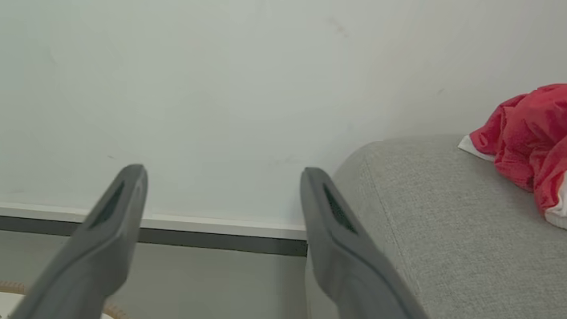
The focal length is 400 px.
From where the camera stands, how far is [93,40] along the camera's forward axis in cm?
54.7

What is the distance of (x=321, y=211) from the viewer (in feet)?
0.301

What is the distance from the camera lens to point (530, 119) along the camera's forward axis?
1.109 feet

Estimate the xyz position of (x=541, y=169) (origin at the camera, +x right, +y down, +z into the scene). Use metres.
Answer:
(0.203, 0.008, 0.333)

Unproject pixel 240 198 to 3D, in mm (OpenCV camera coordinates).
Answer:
(-81, 70, 707)

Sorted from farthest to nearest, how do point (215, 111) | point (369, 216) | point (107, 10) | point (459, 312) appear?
1. point (215, 111)
2. point (107, 10)
3. point (369, 216)
4. point (459, 312)

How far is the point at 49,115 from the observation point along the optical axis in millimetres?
609

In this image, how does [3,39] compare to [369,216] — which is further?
[3,39]

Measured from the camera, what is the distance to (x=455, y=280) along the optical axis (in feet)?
0.979

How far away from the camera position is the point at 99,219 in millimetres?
84

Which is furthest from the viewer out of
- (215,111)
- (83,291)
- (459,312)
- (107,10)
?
(215,111)

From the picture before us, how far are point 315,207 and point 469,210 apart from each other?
0.996 feet

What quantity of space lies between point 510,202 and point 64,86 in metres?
0.610

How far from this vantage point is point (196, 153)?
655mm

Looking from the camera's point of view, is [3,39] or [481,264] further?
[3,39]

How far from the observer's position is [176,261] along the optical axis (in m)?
0.727

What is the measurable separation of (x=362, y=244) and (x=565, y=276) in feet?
0.906

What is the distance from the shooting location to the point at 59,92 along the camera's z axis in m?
0.587

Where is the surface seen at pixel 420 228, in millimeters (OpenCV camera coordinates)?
(115, 59, 350)

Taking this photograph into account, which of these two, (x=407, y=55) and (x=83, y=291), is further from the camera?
(x=407, y=55)

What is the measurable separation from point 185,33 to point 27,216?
1.618 ft

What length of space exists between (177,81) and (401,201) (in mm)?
377

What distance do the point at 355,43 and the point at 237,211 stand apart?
35.9cm
